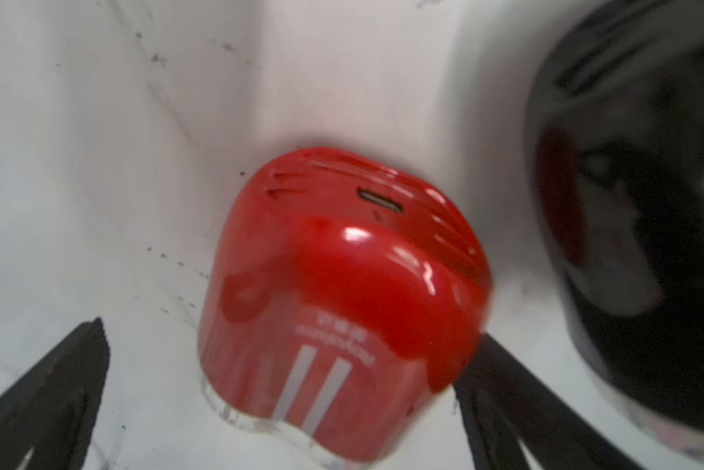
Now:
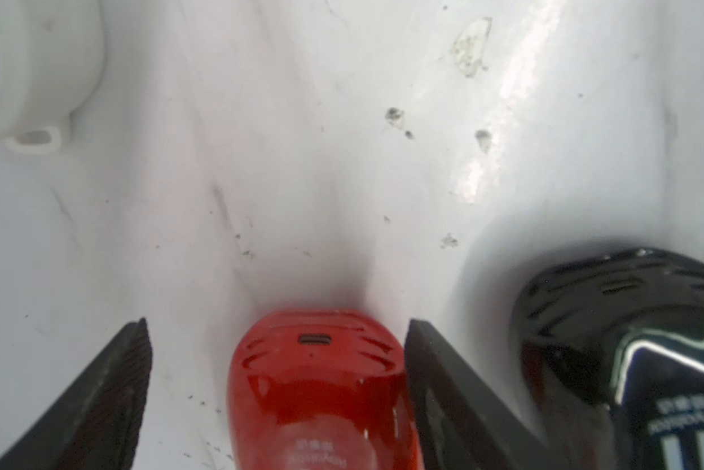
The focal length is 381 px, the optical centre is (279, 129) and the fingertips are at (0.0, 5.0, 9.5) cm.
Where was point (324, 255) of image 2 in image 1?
[251, 45]
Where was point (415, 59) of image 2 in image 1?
out of view
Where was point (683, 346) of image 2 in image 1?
out of view
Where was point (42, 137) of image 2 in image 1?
out of view
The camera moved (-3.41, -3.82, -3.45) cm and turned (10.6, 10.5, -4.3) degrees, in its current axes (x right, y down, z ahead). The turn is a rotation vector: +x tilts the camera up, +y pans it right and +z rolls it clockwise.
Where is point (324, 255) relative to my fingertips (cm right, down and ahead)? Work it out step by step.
Same point in image 1: (251, 45)
Lens distortion: small, but non-square pixels can throw off triangulation
Estimated depth ~ 11.6 cm
Right of the camera ~ 1.4 cm
Down from the camera ~ 3.6 cm
Offset = (right, down, depth) - fingertips = (1.4, 3.6, 11.6) - (0.0, 5.0, 9.5) = (1.4, -1.4, 2.1) cm
Is that point where the fingertips would close? no
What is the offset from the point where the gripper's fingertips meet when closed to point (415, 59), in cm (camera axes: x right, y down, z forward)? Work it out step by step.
Same point in image 1: out of view, so can't triangulate
Estimated depth ~ 9.5 cm
Right of the camera ~ 3.4 cm
Down from the camera ~ -1.6 cm
Offset = (right, down, depth) - fingertips = (3.4, -1.6, 9.5) - (0.0, 5.0, 9.5) = (3.4, -6.6, 0.0) cm
Is that point where the fingertips would close? no
